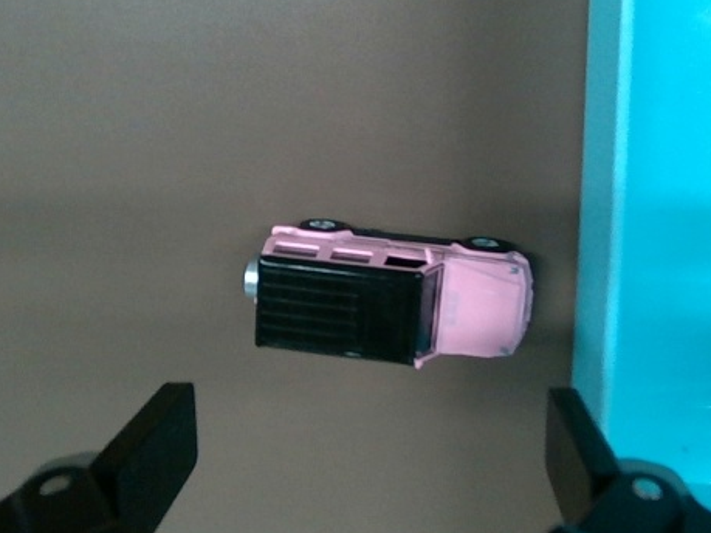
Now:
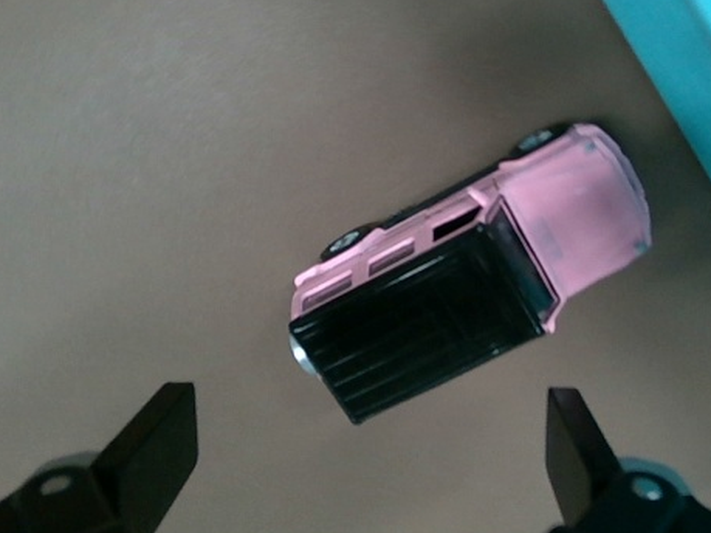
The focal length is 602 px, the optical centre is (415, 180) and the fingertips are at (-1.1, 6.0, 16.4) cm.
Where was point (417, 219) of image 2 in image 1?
[380, 242]
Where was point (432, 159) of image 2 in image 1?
[412, 210]
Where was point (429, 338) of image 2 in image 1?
[342, 323]
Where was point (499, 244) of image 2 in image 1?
[423, 292]
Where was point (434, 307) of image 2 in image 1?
[358, 306]
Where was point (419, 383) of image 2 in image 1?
[315, 345]
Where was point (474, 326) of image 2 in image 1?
[374, 333]
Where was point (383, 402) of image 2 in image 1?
[284, 342]
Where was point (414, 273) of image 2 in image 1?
[360, 276]
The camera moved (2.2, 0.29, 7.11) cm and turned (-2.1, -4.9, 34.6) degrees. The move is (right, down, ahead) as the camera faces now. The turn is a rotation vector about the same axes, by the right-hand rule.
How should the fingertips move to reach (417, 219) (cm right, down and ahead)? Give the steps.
Match in image 1: (380, 242)
Lens distortion: small
Without the rotation = (380, 242) rotated by (2.1, 4.9, -34.6) degrees = (463, 215)
Shift in x = 463 - 417 = 46 px
Pixels from centre = 463 - 415 = 48 px
Depth = (focal length × move right - pixels from centre × move ahead) / shift = (602 × 2.2 - 48 × 7.11) / 46 = (1324.4 - 341.28) / 46 = 983.12 / 46 = 21.4 cm
Right of the camera = (x - centre x) × depth / focal length = (417 - 415) × 21.4 / 602 = 0.1 cm
Down from the camera = (y - centre y) × depth / focal length = (219 - 180) × 21.4 / 602 = 1.4 cm
Offset = (right, down, depth) - fingertips = (0.1, 1.4, 21.4) - (-1.1, 6.0, 16.4) = (1.2, -4.6, 5.0) cm
Between the fingers? no
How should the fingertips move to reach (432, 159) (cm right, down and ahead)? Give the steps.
Match in image 1: (412, 210)
Lens distortion: small
Without the rotation = (412, 210) rotated by (2.1, 4.9, -34.6) degrees = (472, 171)
Shift in x = 472 - 432 = 40 px
Pixels from centre = 472 - 415 = 57 px
Depth = (focal length × move right - pixels from centre × move ahead) / shift = (602 × 2.2 - 57 × 7.11) / 40 = (1324.4 - 405.27) / 40 = 919.13 / 40 = 23.0 cm
Right of the camera = (x - centre x) × depth / focal length = (432 - 415) × 23.0 / 602 = 0.6 cm
Down from the camera = (y - centre y) × depth / focal length = (159 - 180) × 23.0 / 602 = -0.8 cm
Offset = (right, down, depth) - fingertips = (0.6, -0.8, 23.0) - (-1.1, 6.0, 16.4) = (1.7, -6.8, 6.6) cm
Between the fingers? no
